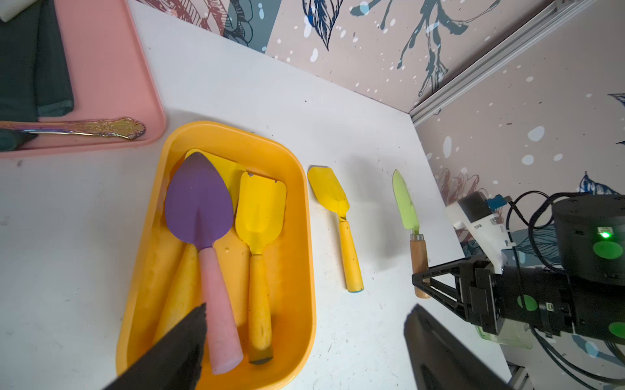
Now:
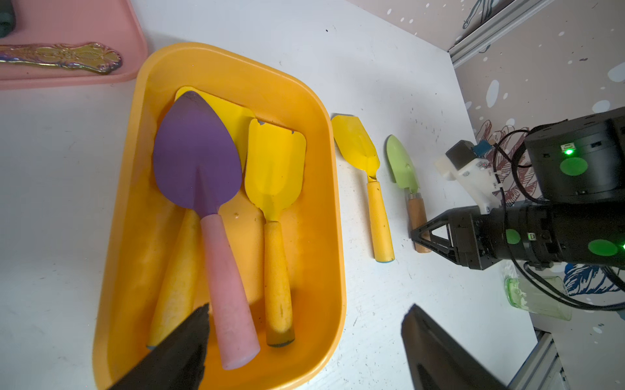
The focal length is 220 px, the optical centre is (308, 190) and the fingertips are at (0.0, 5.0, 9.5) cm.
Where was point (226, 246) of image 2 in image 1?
[219, 273]
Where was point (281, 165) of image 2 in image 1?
[265, 208]
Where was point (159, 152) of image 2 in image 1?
[170, 199]
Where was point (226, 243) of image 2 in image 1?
[218, 271]
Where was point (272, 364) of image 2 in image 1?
[253, 376]
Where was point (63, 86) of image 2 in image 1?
[100, 150]
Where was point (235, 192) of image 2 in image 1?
[227, 230]
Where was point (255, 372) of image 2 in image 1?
[238, 381]
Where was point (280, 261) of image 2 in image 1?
[262, 288]
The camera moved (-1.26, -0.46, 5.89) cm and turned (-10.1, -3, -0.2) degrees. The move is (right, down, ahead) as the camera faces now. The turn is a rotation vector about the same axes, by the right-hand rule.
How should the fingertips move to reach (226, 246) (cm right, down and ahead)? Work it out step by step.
In image 1: (219, 273)
Lens distortion: small, but non-square pixels can throw off triangulation
Depth by eye ≈ 17.9 cm
Right of the camera ≈ -6.7 cm
Down from the camera ≈ 4.3 cm
Offset = (right, down, depth) − fingertips = (-6.7, 4.3, 17.9) − (0.0, 5.0, 9.5) = (-6.7, -0.7, 8.4) cm
Between the fingers? no
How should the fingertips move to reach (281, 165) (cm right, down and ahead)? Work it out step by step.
In image 1: (265, 208)
Lens distortion: small
Corrected for the turn = (265, 208) rotated by (10.1, 3, 0.2) degrees = (277, 169)
Parallax in x = 277 − 281 = -4 px, too small to triangulate
Depth by eye ≈ 24.0 cm
Right of the camera = (x − centre x) × depth / focal length = (281 − 308) × 24.0 / 220 = -2.9 cm
Down from the camera = (y − centre y) × depth / focal length = (165 − 190) × 24.0 / 220 = -2.7 cm
Offset = (right, down, depth) − fingertips = (-2.9, -2.7, 24.0) − (0.0, 5.0, 9.5) = (-2.9, -7.7, 14.5) cm
Between the fingers? no
